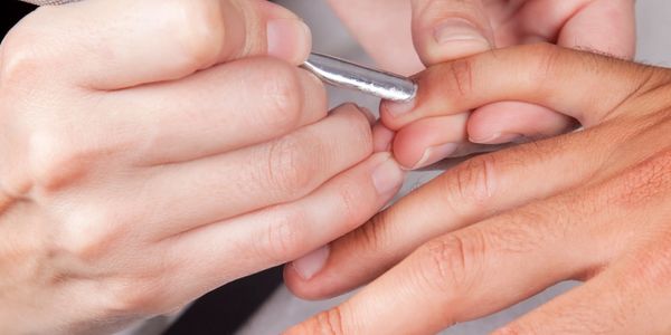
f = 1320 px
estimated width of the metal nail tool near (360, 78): 6 mm
